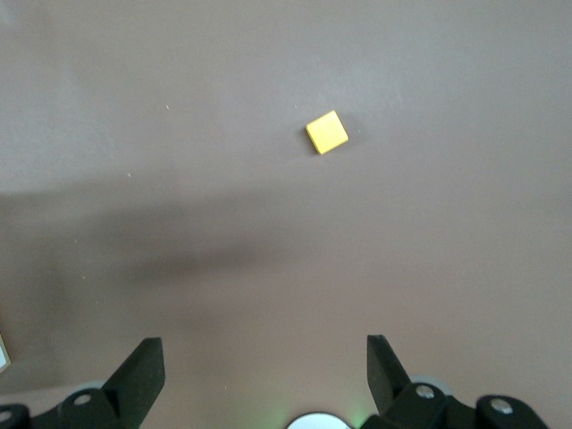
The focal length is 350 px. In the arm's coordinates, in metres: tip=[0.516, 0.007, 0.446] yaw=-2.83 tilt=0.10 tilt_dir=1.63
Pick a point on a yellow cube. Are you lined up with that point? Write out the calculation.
Yellow cube: pixel (326, 131)
Spot straight below the gripper: (285, 194)
Offset right in the picture ≈ 0.067 m
Offset up in the picture ≈ 0.106 m
Picture right, in the arm's axes = (cos(yaw), sin(yaw)) = (cos(-2.83), sin(-2.83)) = (-0.952, -0.307)
Picture up, in the arm's axes = (-sin(yaw), cos(yaw)) = (0.307, -0.952)
Move = offset right × picture right + offset up × picture up = 0.067 × (-0.952, -0.307) + 0.106 × (0.307, -0.952) = (-0.031, -0.121) m
New position = tip + move = (0.516, 0.007) + (-0.031, -0.121) = (0.485, -0.114) m
Length of the move = √((-0.031)² + (-0.121)²) = 0.125 m
Lined up (within 0.02 m)? 0.125 ≥ 0.02, so no
